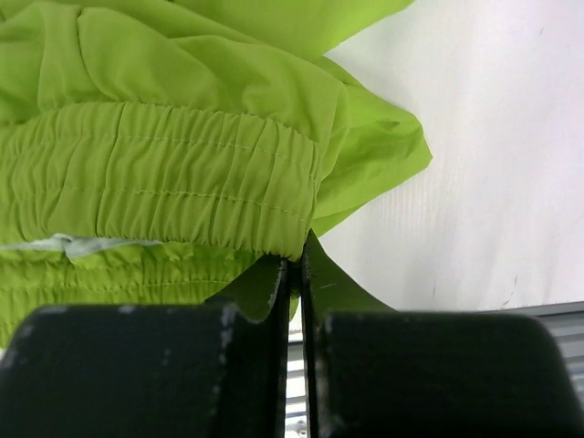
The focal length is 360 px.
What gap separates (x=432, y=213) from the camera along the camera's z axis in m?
0.304

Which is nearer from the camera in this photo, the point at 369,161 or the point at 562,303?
the point at 369,161

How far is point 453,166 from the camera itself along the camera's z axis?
300 millimetres

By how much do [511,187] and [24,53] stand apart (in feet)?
1.185

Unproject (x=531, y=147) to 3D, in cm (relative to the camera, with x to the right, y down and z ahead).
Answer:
(20.8, -6.5, 31.3)

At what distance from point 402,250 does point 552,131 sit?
0.173m

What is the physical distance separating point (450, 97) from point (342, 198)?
127 mm

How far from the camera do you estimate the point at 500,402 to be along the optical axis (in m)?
0.030

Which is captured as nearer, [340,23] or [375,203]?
[340,23]

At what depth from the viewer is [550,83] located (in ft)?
0.998

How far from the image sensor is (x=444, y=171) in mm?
299

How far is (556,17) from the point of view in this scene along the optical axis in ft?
0.961

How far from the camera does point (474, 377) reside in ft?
0.102

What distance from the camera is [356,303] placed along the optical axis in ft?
0.260

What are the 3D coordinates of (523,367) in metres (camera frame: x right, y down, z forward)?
(0.020, 0.013, 0.032)

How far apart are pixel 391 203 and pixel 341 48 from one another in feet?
0.413

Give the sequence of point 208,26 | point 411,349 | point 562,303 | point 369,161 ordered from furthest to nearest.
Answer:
point 562,303 > point 369,161 > point 208,26 > point 411,349
